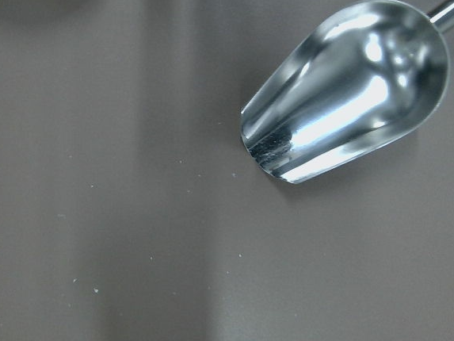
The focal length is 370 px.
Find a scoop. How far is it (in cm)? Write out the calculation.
Position in the image: (365, 79)
Endpoints: (327, 18), (389, 143)
Size in the image = sqrt((389 - 327)^2 + (143 - 18)^2) = 140 px
Real size ≈ 9.9 cm
Distance from the camera = focal length * real size / size in the image = 370 * 9.9 / 140 = 26.2 cm
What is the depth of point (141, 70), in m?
0.303
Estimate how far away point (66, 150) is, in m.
0.302
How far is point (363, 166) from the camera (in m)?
0.287
